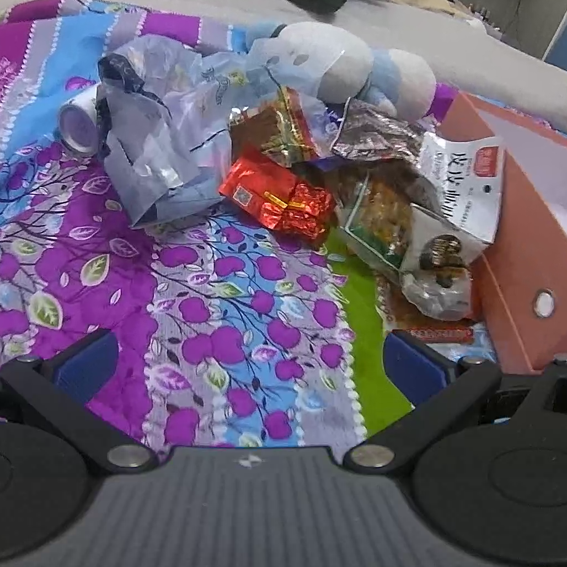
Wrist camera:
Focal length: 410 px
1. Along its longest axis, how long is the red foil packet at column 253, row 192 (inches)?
Somewhere around 4 in.
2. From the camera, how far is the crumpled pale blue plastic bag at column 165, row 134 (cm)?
About 26 cm from the camera.
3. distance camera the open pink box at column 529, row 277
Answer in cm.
The camera is 30 cm from the open pink box at column 529, row 277.
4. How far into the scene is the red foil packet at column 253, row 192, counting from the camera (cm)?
About 36 cm.
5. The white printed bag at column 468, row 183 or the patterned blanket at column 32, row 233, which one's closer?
The patterned blanket, I think.
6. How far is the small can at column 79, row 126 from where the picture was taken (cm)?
Approximately 36 cm.
